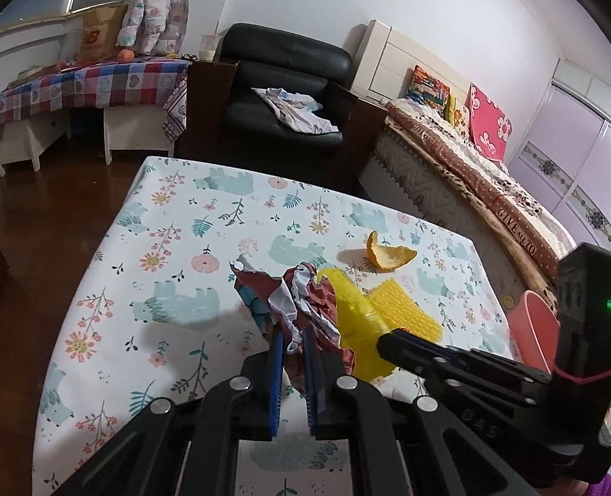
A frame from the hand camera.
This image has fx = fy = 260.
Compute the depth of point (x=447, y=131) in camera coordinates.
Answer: The camera is 114.8 centimetres from point (x=447, y=131).
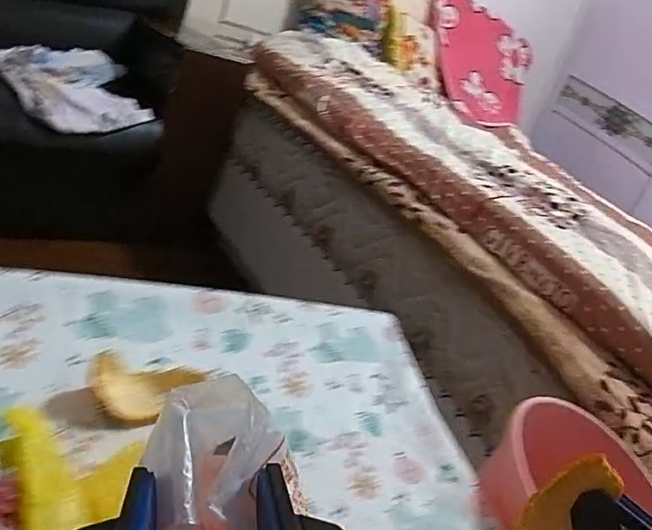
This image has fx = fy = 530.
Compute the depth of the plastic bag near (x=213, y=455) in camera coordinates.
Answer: The camera is 11.5 centimetres from the plastic bag near (x=213, y=455).
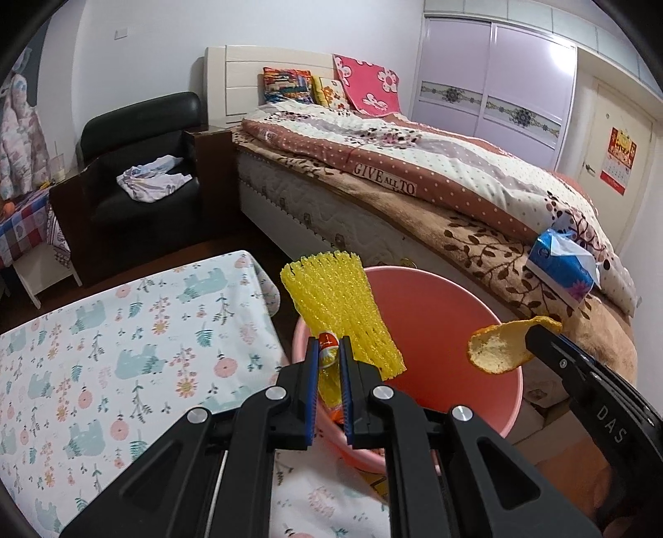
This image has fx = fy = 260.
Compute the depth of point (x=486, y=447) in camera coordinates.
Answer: The camera is 5.1 centimetres from point (x=486, y=447).
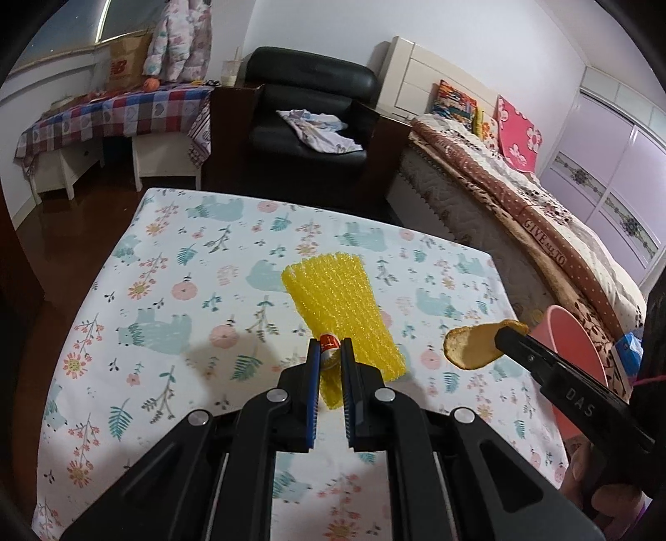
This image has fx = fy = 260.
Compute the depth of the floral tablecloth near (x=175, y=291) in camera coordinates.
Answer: The camera is 19.4 centimetres from the floral tablecloth near (x=175, y=291).
